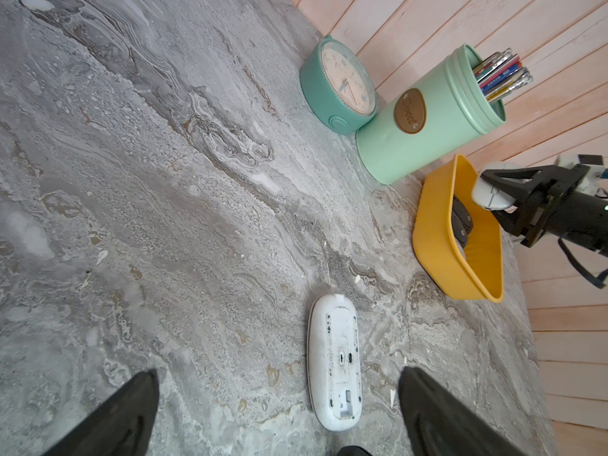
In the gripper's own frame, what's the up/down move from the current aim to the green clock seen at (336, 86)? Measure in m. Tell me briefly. 0.098 m up.
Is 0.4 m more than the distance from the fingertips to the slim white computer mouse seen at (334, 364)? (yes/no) yes
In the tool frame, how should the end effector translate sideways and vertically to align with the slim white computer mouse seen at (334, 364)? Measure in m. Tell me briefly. Go 0.050 m right and 0.115 m down.
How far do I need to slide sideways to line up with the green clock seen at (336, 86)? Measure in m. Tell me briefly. About 0.078 m right, I think.
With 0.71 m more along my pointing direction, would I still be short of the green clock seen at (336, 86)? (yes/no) no
